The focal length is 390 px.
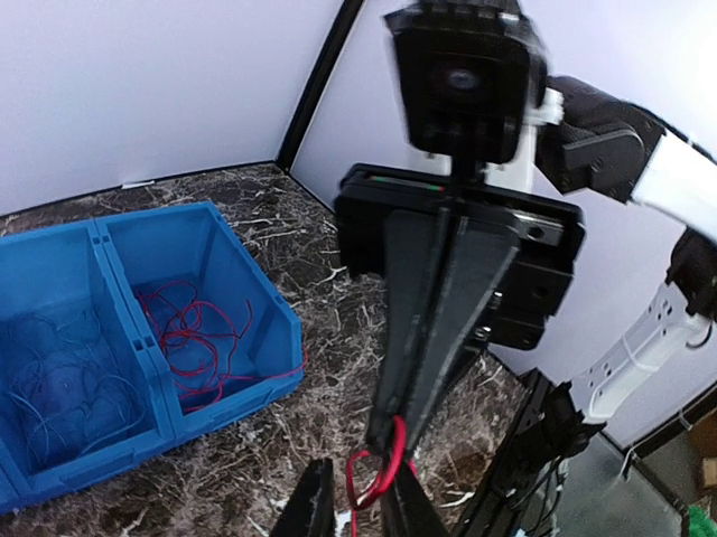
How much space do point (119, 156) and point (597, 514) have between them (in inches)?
39.50

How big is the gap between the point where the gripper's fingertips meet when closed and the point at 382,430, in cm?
1.7

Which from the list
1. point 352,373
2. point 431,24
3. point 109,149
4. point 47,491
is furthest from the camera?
point 109,149

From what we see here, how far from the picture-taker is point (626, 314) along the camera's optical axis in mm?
548

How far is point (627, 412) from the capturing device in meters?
0.57

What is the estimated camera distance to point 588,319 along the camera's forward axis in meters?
0.59

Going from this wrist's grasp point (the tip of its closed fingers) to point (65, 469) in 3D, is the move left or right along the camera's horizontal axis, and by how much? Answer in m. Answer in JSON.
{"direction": "left", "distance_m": 0.230}

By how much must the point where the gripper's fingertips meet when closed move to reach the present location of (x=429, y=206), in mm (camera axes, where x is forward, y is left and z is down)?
(43, -27, -77)

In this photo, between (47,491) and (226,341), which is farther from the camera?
(226,341)

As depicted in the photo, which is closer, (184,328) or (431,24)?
(431,24)

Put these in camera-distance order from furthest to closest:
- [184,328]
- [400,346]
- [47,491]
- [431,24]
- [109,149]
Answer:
[109,149] > [184,328] > [47,491] > [400,346] > [431,24]

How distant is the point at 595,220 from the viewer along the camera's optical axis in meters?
0.55

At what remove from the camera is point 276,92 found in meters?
0.74

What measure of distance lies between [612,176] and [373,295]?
19.06 inches

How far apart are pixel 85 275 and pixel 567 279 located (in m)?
0.46

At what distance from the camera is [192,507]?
29.3 centimetres

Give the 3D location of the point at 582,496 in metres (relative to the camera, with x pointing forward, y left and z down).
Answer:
(0.471, -0.379, 0.367)

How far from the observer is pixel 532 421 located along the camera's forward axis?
1.808 ft

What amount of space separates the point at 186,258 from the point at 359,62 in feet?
1.77

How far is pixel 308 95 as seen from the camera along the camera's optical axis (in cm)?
79.0

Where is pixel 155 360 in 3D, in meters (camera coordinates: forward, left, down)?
(0.277, 0.156, 0.073)

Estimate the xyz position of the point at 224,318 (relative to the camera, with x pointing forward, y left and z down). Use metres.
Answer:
(0.469, 0.158, 0.061)

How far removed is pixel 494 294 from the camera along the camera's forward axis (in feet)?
0.39

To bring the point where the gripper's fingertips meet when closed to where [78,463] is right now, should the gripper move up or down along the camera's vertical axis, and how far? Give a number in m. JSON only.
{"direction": "down", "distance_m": 0.103}

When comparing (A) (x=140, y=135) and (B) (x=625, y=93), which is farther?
(A) (x=140, y=135)

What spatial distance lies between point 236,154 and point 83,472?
2.273 feet

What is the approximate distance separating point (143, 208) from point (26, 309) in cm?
26.8
